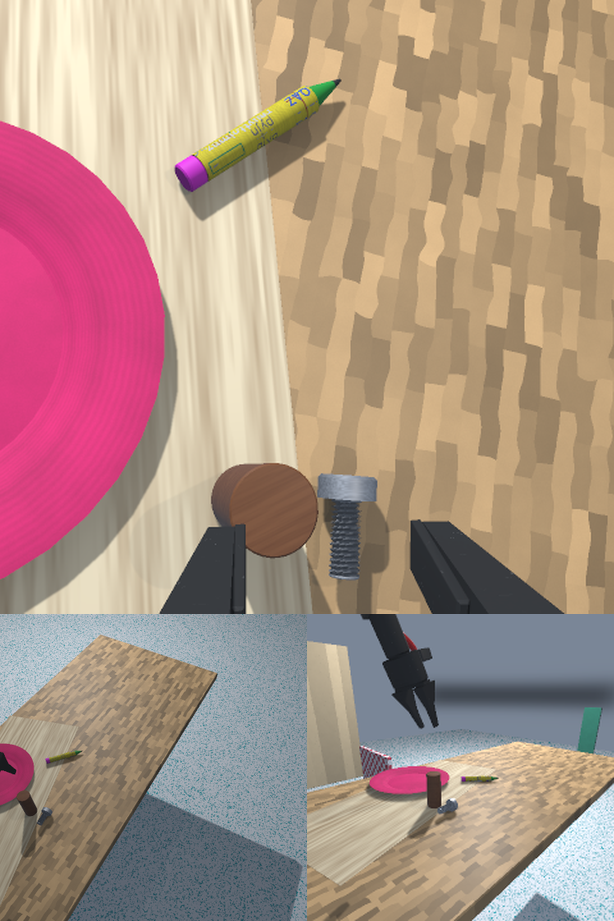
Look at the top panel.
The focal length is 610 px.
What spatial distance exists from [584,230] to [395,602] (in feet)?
0.85

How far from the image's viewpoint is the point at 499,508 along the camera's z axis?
1.153 ft

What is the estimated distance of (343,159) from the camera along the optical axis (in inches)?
15.14

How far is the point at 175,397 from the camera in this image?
0.32 metres

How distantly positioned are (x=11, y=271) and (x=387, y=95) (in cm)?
25.6

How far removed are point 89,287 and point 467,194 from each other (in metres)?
0.24

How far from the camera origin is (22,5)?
360mm

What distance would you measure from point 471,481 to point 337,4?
315 millimetres

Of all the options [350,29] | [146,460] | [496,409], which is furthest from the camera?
[350,29]

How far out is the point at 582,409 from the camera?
37.9 cm

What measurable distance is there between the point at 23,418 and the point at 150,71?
21.5cm

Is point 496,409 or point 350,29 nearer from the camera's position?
point 496,409

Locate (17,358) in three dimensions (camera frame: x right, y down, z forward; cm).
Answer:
(-14.8, 2.7, 30.7)

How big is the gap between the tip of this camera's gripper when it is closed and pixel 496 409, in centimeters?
25.7

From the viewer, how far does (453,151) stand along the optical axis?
40.5 cm

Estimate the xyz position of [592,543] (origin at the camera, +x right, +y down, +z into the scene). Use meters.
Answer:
(0.162, 0.134, 0.359)

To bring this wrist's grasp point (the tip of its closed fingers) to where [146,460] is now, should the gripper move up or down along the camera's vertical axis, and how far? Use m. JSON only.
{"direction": "down", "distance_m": 0.028}

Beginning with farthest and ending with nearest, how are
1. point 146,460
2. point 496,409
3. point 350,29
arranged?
point 350,29 → point 496,409 → point 146,460

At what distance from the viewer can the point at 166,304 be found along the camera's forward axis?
1.101 ft

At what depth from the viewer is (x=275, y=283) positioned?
0.35m

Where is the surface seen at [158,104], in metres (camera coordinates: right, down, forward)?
(-0.090, -0.122, 0.364)

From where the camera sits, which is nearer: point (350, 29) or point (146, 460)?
point (146, 460)

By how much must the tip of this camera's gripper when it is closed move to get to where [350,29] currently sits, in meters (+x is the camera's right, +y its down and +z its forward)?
(0.024, -0.235, 0.278)

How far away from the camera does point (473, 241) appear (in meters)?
0.39

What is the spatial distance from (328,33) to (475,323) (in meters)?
0.21
